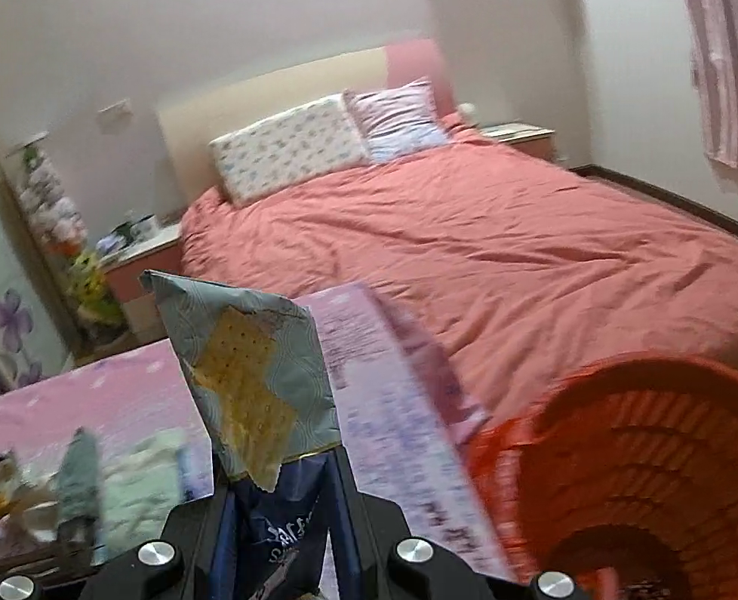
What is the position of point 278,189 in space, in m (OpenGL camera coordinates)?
(-0.375, 0.478, -1.931)

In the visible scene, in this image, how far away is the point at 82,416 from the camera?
39.7cm

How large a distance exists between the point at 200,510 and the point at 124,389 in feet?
1.339

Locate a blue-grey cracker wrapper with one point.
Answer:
(250, 380)

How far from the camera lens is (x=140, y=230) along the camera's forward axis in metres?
1.988

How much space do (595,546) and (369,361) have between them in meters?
0.318

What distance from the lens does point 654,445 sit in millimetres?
357

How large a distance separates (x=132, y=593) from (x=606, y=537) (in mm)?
498

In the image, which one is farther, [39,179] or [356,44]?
[356,44]

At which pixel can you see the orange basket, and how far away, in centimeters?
(665,508), 36.5 centimeters

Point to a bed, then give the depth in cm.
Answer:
(499, 251), 109.5 cm

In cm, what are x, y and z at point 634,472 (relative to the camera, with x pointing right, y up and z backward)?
(26.6, -15.5, -37.8)

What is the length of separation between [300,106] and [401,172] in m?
0.578

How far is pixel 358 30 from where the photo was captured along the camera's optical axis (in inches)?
81.24

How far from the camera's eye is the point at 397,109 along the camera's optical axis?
6.886 ft

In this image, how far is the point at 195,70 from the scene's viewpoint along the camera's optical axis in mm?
1911

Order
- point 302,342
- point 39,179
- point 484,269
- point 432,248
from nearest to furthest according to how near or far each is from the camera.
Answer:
point 302,342 → point 484,269 → point 432,248 → point 39,179

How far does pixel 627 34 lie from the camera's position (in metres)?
2.013

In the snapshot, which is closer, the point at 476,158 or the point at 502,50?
the point at 476,158

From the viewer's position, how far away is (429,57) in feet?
7.046
